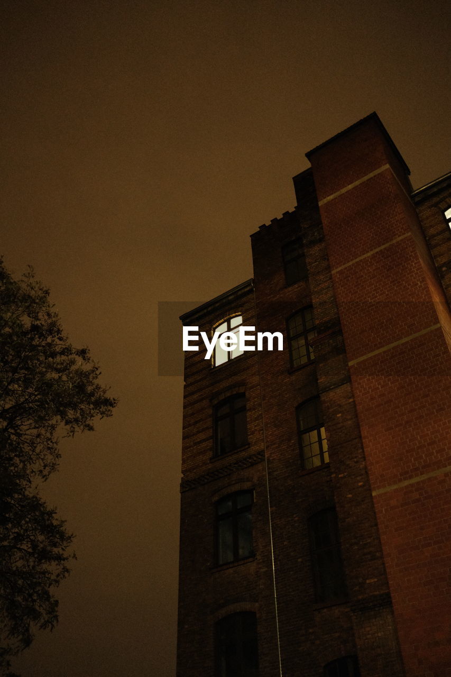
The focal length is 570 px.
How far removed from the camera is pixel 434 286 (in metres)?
13.6

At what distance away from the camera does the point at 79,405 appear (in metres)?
14.5

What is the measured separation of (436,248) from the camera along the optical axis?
610 inches

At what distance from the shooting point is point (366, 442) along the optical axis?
12.2 m

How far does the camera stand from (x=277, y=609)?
13.7 meters

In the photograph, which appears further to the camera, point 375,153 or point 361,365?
point 375,153

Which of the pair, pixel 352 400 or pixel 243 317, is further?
pixel 243 317

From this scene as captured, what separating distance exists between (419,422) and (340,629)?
16.1 feet

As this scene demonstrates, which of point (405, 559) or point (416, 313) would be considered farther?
point (416, 313)

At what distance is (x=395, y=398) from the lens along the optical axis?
39.7 feet

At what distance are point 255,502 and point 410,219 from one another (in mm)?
8734

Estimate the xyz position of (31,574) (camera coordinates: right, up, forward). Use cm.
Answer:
(-432, -526, 1263)

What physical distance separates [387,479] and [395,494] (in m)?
0.35

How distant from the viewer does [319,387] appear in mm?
14328

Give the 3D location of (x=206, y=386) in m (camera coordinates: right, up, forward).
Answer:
(-0.64, -1.67, 19.56)

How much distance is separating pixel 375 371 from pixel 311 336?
14.5ft

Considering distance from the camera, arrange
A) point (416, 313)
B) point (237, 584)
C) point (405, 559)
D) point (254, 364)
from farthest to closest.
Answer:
1. point (254, 364)
2. point (237, 584)
3. point (416, 313)
4. point (405, 559)

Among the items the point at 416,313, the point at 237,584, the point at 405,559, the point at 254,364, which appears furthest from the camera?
the point at 254,364

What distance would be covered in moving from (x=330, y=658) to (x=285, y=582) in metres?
2.09

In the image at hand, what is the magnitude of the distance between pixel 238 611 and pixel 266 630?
1.06 m

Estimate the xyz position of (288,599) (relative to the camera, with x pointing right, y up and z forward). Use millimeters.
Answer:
(1517, -6240, 13547)

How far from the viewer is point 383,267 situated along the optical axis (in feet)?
45.5

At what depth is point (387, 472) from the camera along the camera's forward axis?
1158 centimetres
